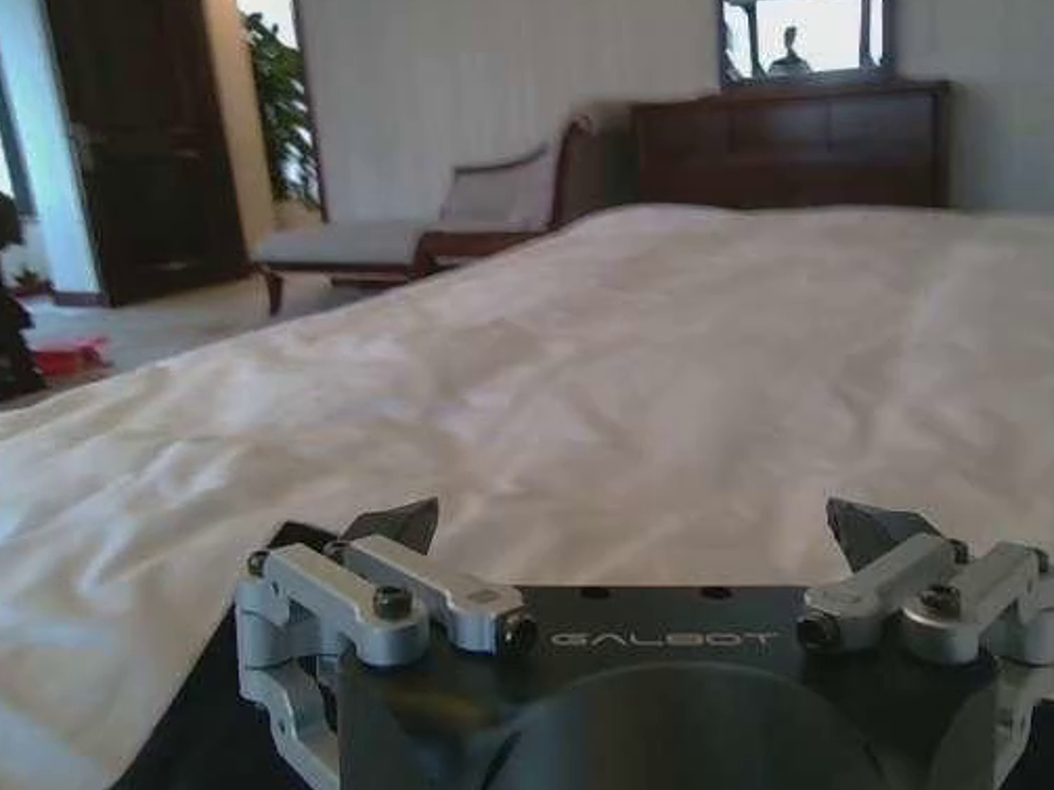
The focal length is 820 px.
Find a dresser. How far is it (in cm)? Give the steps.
Location: (864, 143)
Edge pixels: (636, 146), (946, 143)
Size in the image = sqrt((946 - 636)^2 + (146 - 143)^2) = 310 px
Actual size: about 112.6 cm
Depth = focal length * actual size / size in the image = 820 * 112.6 / 310 = 297.8 cm
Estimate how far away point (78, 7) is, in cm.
420.7
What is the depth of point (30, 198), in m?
4.345
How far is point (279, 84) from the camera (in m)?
5.196
